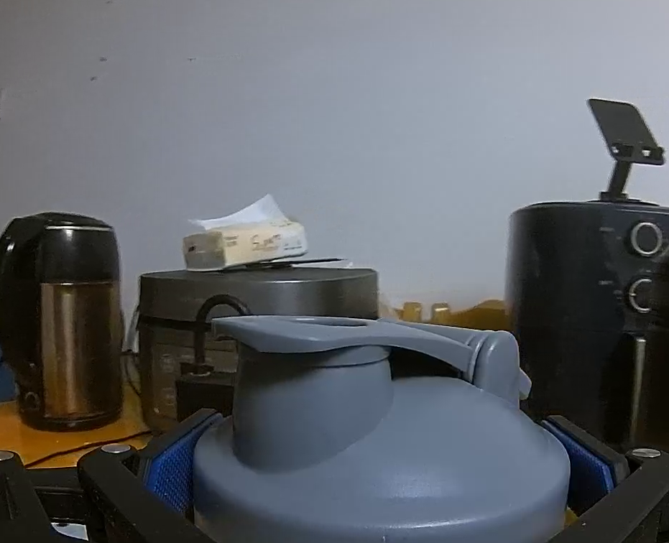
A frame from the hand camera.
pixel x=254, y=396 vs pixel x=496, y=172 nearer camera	pixel x=254, y=396
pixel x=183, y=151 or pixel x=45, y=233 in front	pixel x=45, y=233
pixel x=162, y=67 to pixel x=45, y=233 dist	67.6 centimetres
